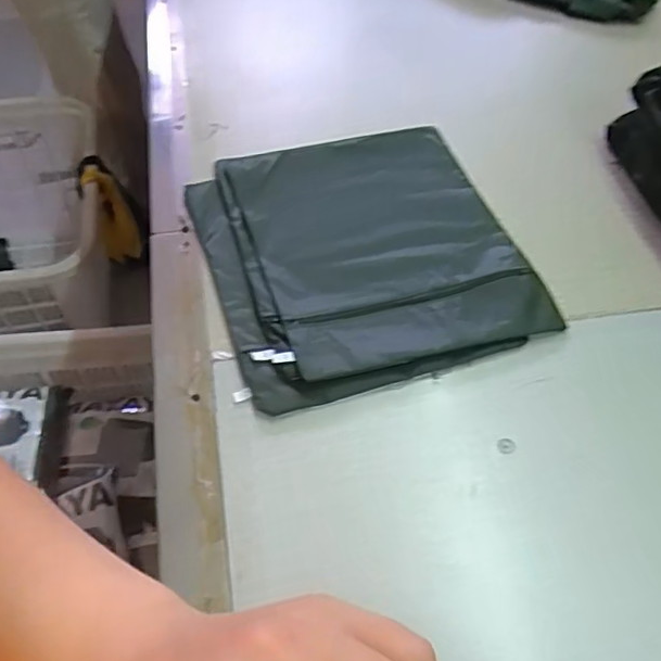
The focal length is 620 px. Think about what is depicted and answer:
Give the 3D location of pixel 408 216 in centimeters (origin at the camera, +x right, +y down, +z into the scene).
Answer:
(8.6, -12.6, 68.1)

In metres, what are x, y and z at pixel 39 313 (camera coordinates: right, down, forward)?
(-0.581, -0.035, 1.228)

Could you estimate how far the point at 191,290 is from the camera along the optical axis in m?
0.595

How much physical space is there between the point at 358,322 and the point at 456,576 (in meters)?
0.235

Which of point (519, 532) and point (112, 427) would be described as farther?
point (112, 427)

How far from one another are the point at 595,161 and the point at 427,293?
0.371 metres

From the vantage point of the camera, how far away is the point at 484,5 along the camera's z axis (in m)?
1.025

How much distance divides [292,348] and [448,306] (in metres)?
0.162

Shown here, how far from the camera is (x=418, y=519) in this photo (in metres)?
0.476

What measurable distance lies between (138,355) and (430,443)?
72.6 centimetres

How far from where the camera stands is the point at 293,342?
0.550 m

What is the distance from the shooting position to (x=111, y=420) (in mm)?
1086

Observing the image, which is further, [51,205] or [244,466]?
[51,205]

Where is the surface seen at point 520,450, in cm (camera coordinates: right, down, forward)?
(15.9, 10.1, 51.6)

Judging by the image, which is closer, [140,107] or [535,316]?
[535,316]

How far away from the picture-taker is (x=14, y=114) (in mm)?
1428

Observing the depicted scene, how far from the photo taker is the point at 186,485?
48.3cm

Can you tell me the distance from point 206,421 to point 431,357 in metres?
0.206

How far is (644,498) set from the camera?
0.508 meters

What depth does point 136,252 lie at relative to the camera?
4.770ft

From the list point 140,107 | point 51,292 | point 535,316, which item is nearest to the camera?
point 535,316

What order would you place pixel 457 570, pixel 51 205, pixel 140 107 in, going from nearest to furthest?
pixel 457 570 < pixel 140 107 < pixel 51 205

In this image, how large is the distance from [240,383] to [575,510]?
29.6 centimetres
